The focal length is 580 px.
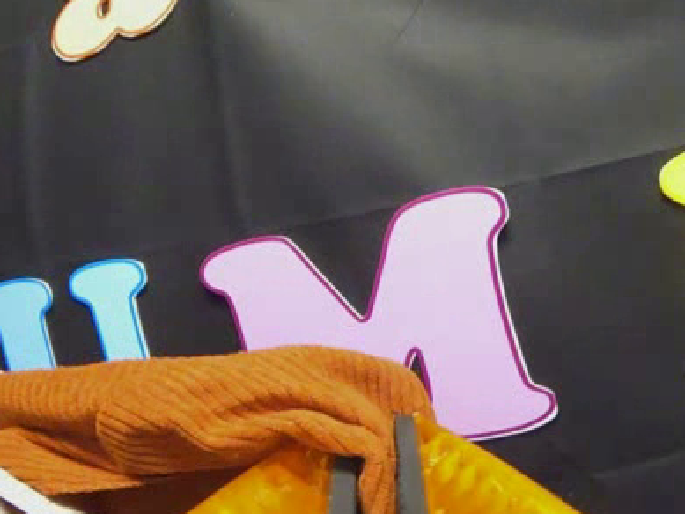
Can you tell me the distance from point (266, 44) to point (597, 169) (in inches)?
16.00

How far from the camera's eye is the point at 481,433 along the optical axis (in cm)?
51.8

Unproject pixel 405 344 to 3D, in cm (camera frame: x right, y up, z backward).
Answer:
(6.1, -9.9, -54.8)

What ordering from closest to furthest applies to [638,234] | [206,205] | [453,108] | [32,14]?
[638,234] < [453,108] < [206,205] < [32,14]

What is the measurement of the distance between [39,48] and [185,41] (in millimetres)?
275

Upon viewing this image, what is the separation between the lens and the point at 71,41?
69.6 cm

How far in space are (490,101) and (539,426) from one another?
0.376 m

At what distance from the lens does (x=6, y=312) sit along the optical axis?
71.2cm

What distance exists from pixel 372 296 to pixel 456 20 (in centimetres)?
35.0

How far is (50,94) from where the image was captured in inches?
27.70

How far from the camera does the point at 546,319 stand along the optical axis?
507 millimetres

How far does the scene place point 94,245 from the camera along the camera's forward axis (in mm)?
674

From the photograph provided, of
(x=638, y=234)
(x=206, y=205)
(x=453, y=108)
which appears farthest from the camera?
(x=206, y=205)

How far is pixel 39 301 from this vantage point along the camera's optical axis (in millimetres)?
694

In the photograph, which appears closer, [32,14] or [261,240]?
[261,240]

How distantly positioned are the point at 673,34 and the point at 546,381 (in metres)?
0.430

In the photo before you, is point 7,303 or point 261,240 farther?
point 7,303

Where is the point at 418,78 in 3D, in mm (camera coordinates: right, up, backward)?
(81, 214, -566)

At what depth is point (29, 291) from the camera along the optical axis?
70.0 cm

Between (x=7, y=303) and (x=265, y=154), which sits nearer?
(x=265, y=154)

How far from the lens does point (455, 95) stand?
55.2 centimetres

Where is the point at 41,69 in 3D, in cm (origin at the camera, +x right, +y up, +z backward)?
(-45.7, 29.4, -70.9)

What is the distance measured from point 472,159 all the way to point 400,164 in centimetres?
7.5
